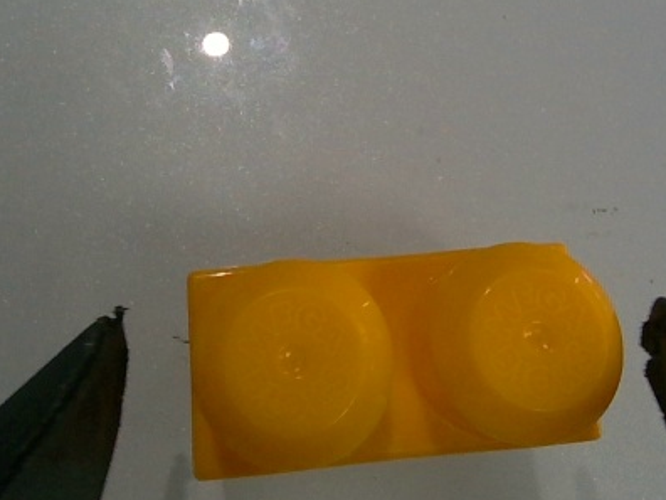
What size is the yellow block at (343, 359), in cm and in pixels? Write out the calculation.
True size: about 5.7 cm
Endpoints: (191, 375), (620, 332)
Apparent size = sqrt((620 - 191)^2 + (375 - 332)^2) = 431 px
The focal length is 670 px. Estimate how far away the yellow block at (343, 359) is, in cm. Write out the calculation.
Distance from the camera = focal length * true size / apparent size = 670 * 5.7 / 431 = 8.9 cm
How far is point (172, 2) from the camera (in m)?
0.167
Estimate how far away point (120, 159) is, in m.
0.154
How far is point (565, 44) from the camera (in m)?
0.171
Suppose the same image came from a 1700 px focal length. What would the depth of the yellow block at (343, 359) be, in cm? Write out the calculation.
Distance from the camera = focal length * true size / apparent size = 1700 * 5.7 / 431 = 22.5 cm
